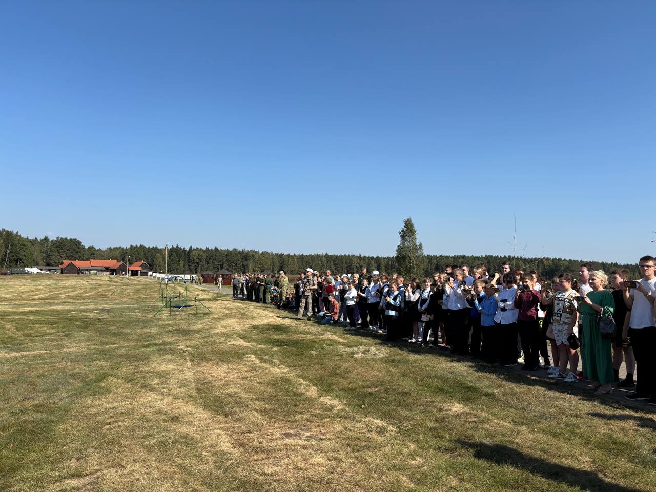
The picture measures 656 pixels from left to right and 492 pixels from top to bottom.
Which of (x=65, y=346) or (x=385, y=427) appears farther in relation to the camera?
(x=65, y=346)

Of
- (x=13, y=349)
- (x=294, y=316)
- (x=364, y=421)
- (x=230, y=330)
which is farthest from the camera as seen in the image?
(x=294, y=316)

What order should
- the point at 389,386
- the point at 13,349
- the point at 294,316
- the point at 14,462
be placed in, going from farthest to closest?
the point at 294,316 > the point at 13,349 > the point at 389,386 > the point at 14,462

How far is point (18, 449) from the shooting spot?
5.23 metres

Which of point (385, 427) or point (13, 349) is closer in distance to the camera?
point (385, 427)

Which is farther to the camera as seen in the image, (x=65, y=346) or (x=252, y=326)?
(x=252, y=326)

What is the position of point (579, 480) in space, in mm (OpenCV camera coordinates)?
(2577, 2403, 4328)

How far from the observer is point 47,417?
6.35 meters

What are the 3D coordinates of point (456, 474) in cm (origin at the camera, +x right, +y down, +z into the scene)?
(137, 243, 450)

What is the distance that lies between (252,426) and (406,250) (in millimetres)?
67455

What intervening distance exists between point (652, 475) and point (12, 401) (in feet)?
30.1

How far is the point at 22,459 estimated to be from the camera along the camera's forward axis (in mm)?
4945

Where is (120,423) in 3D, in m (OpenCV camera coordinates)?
(-3.00, 2.57, 6.11)

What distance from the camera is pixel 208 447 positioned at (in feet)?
17.3

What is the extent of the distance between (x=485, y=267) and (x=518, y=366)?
3.08 metres

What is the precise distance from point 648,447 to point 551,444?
1.08m

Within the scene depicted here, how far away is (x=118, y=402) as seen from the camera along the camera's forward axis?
709cm

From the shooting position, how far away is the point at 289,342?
41.4ft

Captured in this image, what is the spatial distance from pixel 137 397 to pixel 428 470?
521 centimetres

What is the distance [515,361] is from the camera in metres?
9.50

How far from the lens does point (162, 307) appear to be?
73.4 feet

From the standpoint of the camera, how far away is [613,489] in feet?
13.6

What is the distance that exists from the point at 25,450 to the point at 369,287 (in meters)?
11.7
